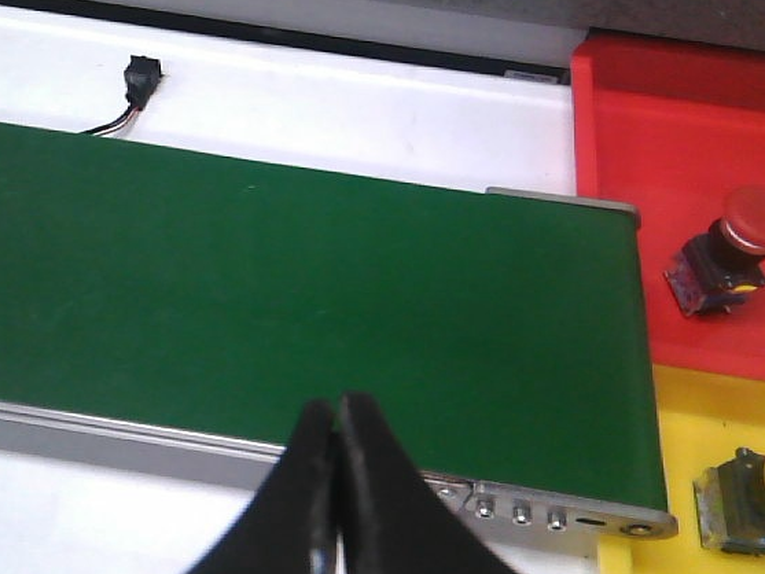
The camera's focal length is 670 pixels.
Operator: Is the claim 'the red button located at x=750, y=206 is not on the left side of the photo' correct?
Robot: yes
Operator: To slide the yellow tray located at x=713, y=415 to the horizontal centre of the photo, which way should it move, right or left?
Robot: left
